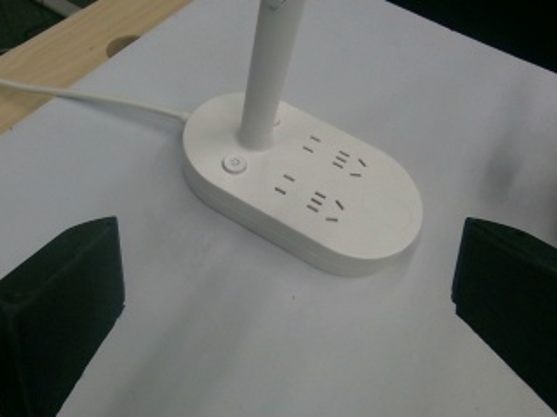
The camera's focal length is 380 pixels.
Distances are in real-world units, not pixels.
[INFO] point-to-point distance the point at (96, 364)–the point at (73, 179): 13.1 centimetres
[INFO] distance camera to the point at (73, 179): 26.1 centimetres
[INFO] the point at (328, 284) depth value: 25.6 centimetres
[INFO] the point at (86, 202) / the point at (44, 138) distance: 7.0 centimetres
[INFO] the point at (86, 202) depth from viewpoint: 25.3 centimetres
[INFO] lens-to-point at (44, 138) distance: 27.4 centimetres
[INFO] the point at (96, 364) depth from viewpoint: 20.3 centimetres
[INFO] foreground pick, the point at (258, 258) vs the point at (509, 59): the point at (258, 258)
